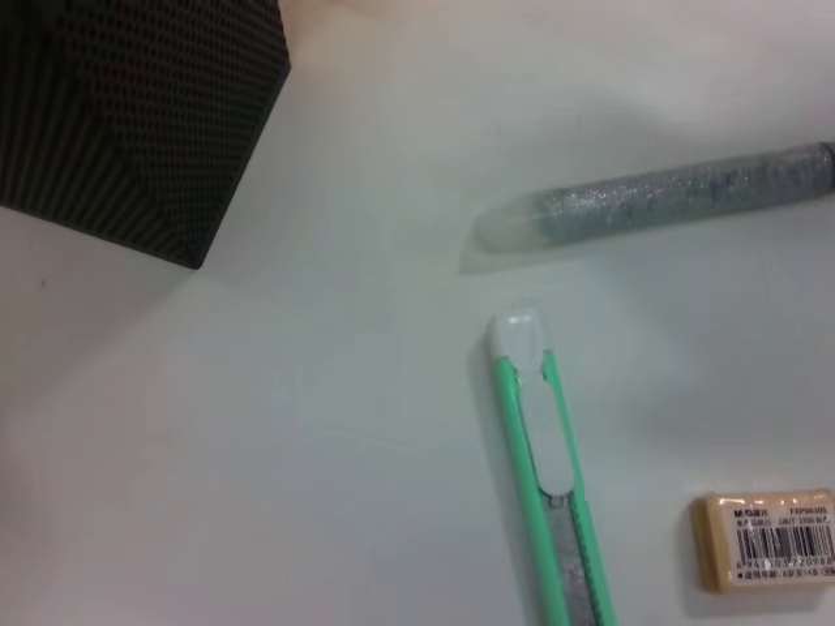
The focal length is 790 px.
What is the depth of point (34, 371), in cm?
20.8
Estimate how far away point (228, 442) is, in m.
0.203
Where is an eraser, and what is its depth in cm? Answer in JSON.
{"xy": [767, 536], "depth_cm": 19.0}
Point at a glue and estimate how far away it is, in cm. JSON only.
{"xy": [666, 201], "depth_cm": 21.3}
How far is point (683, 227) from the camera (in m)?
0.223
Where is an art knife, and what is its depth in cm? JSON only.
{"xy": [548, 470], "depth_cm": 20.0}
